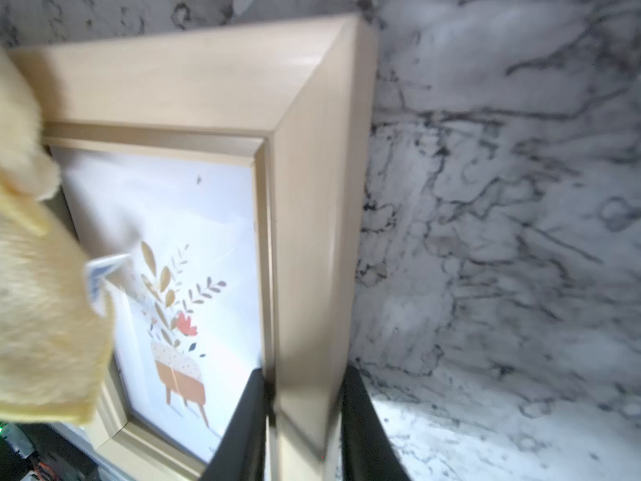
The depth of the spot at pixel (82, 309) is 3.7 inches.
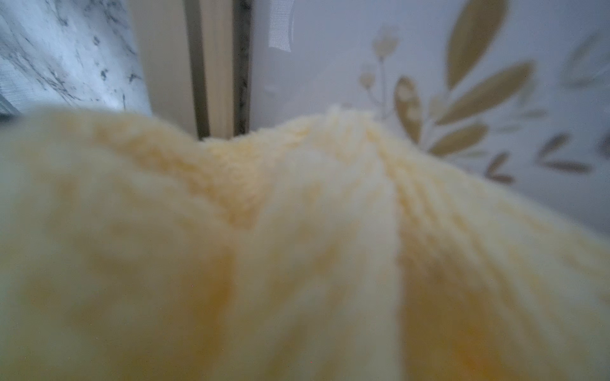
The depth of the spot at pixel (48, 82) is 4.6 inches.
